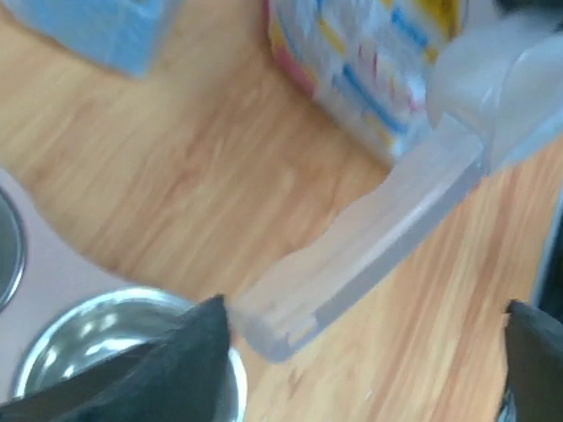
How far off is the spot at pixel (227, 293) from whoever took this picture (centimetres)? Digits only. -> 46.0
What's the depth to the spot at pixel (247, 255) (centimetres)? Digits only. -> 47.8
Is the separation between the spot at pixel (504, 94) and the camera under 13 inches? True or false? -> true
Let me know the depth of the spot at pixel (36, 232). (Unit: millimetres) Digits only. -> 371
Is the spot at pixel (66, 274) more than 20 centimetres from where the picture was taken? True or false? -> true
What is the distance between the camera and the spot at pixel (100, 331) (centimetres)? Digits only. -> 38.0
